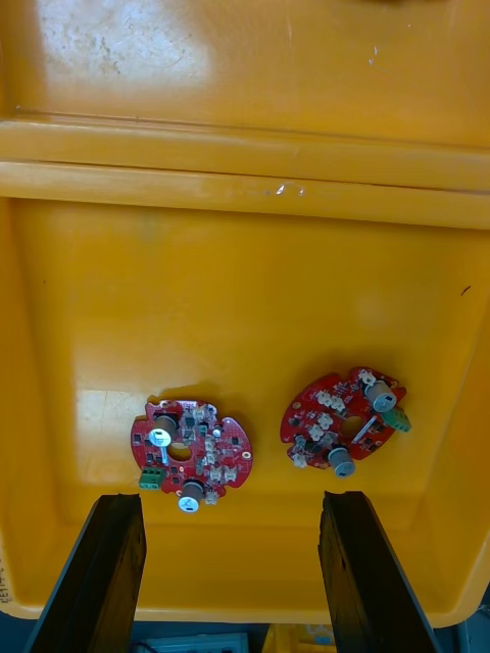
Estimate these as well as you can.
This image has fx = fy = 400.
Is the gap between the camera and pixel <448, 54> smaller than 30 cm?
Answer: Yes
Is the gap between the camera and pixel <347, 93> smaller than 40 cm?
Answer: Yes
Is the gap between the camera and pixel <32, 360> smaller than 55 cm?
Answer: Yes
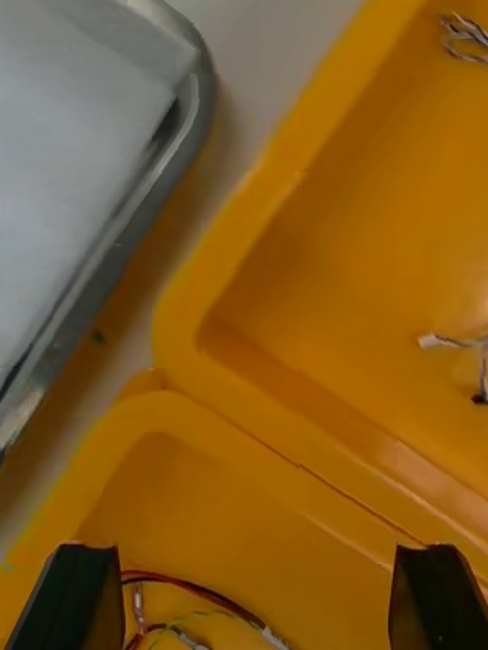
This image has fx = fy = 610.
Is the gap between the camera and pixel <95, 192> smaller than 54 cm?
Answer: Yes
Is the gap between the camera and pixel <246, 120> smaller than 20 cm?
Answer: No
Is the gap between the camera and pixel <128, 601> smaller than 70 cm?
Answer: Yes
